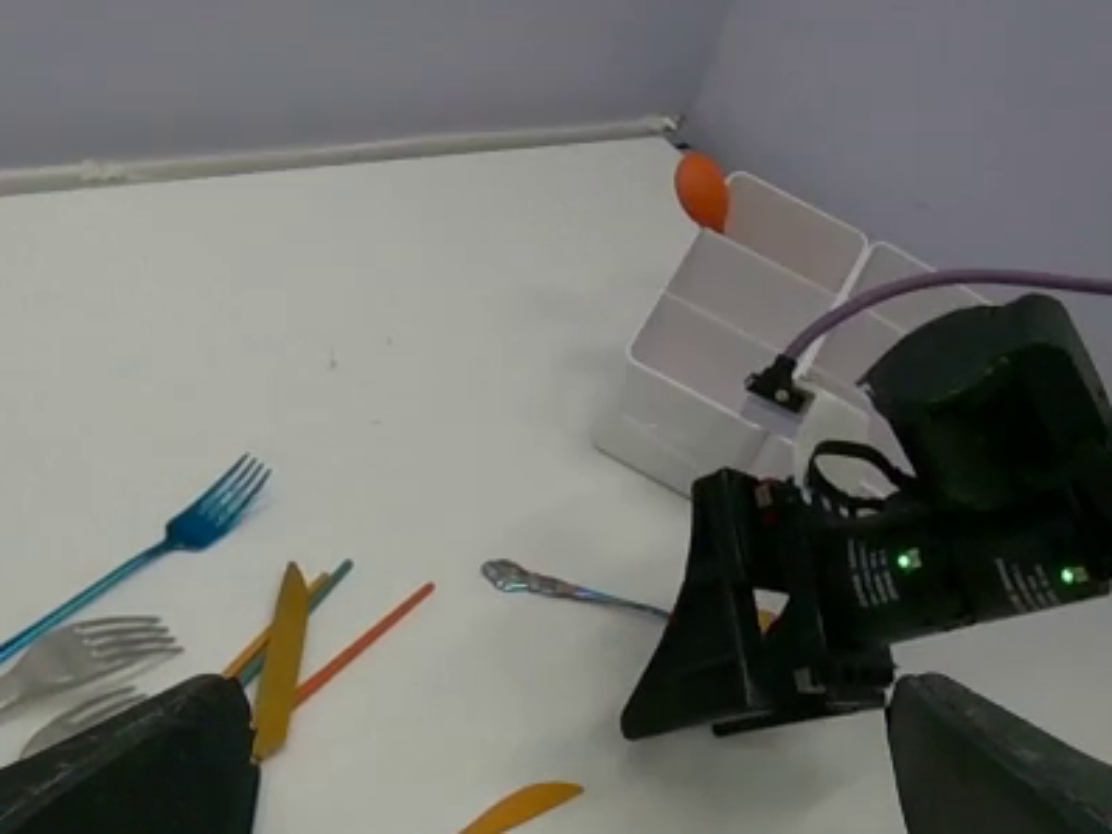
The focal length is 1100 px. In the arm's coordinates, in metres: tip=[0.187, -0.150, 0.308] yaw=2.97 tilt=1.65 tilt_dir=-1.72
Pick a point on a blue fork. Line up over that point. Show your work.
Blue fork: at (237, 490)
Where the gripper would land: below the image
Gap right in the image: about -0.093 m
Gap up in the image: about 0.323 m
Image right, in the arm's axes = (cos(yaw), sin(yaw)) = (cos(2.97), sin(2.97)) = (-0.985, 0.171)
Image up, in the arm's axes = (-sin(yaw), cos(yaw)) = (-0.171, -0.985)
Move = gap right * image right + gap up * image up = -0.093 * (-0.985, 0.171) + 0.323 * (-0.171, -0.985) = (0.036, -0.334) m
Target = tip + move = (0.187, -0.150) + (0.036, -0.334) = (0.223, -0.484) m
Length of the move = sqrt(0.036^2 + (-0.334)^2) = 0.336 m
Lined up before moving (within 0.02 m)? 0.336 >= 0.02, so no
